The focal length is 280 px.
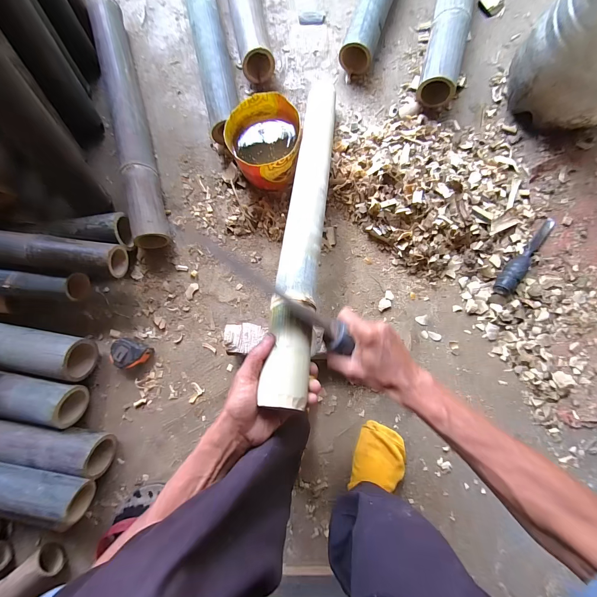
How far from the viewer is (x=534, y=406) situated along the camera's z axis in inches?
20.29

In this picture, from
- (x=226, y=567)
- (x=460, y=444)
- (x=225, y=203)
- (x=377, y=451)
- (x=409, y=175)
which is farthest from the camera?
(x=225, y=203)

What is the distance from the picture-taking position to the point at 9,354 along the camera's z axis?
518 mm

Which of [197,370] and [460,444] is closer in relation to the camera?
[460,444]

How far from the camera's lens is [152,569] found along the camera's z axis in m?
0.150

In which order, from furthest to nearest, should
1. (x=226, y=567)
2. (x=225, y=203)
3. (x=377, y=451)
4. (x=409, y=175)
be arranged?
1. (x=225, y=203)
2. (x=409, y=175)
3. (x=377, y=451)
4. (x=226, y=567)

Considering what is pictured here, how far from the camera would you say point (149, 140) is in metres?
0.618

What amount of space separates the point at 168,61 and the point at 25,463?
876 millimetres

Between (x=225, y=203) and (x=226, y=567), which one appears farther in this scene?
(x=225, y=203)

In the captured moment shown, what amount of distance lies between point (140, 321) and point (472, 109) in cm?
85.2

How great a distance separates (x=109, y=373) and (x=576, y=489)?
0.721 m

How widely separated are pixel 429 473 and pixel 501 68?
866mm

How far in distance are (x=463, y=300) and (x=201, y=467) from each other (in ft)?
1.753

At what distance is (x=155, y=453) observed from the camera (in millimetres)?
559

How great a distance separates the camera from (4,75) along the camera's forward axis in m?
0.406

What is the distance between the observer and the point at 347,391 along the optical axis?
549mm

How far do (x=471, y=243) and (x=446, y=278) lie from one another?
8.5cm

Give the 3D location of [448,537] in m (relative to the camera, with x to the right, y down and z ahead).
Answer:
(0.266, 0.423, 0.498)

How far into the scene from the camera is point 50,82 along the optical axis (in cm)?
53.1

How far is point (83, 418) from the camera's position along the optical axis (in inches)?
22.38

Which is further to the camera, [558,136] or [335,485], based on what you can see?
[558,136]

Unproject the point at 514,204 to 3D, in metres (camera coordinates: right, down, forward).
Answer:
(0.439, -0.192, 0.572)

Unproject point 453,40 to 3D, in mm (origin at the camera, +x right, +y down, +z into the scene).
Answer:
(311, -519, 564)
